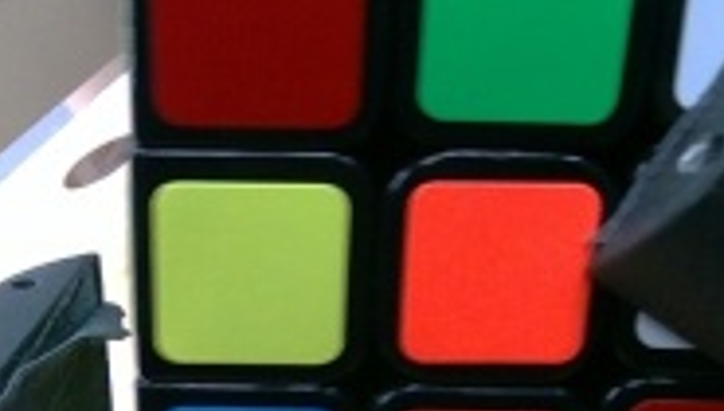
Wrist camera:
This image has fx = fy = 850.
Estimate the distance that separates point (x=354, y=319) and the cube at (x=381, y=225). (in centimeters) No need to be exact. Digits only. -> 1
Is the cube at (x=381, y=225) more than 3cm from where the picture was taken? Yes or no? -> Yes.
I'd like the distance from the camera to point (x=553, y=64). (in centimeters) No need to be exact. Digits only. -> 7
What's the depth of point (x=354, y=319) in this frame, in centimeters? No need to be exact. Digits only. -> 9
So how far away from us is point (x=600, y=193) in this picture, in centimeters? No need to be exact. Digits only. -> 8
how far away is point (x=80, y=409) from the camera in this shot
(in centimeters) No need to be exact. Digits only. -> 9
